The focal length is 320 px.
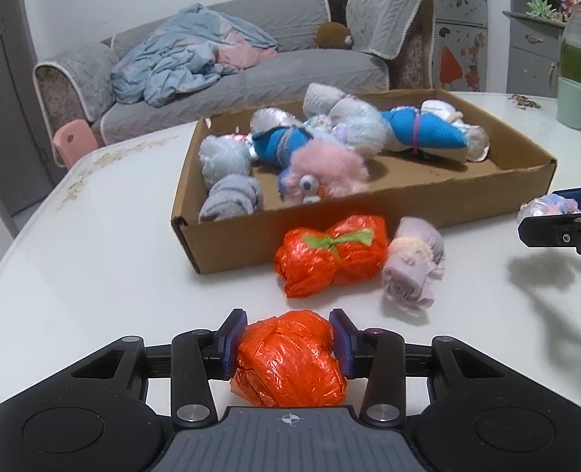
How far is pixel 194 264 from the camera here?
0.722ft

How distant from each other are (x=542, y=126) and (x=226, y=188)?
0.522m

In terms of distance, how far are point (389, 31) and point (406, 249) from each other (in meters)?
1.177

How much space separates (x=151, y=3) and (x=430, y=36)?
143.1cm

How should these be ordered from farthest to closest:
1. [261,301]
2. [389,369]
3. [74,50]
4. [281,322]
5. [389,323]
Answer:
1. [74,50]
2. [261,301]
3. [389,323]
4. [281,322]
5. [389,369]

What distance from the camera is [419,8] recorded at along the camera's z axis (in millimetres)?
948

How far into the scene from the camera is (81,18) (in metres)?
1.223

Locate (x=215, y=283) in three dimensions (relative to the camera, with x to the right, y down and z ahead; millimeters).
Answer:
(-53, 33, 222)

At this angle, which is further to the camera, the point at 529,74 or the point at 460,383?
the point at 529,74

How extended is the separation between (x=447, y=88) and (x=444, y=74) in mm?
80

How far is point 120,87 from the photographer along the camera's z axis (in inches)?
45.49

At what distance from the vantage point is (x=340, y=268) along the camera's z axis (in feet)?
0.619

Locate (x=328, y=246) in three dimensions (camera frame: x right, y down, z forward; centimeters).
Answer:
(2.3, 0.6, 19.0)

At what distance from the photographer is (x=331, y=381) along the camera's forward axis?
0.112 m

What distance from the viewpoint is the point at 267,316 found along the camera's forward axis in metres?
0.195

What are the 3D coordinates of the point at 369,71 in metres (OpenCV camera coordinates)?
(0.308, -0.643, 1.107)

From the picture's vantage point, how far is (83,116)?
102.1 cm

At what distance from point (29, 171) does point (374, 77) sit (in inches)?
80.80

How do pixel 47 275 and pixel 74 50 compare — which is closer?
pixel 47 275

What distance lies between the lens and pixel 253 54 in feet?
4.285

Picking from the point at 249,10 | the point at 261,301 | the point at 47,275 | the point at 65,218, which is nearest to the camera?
the point at 261,301

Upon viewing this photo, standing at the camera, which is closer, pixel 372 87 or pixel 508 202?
pixel 508 202

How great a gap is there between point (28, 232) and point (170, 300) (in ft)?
0.968
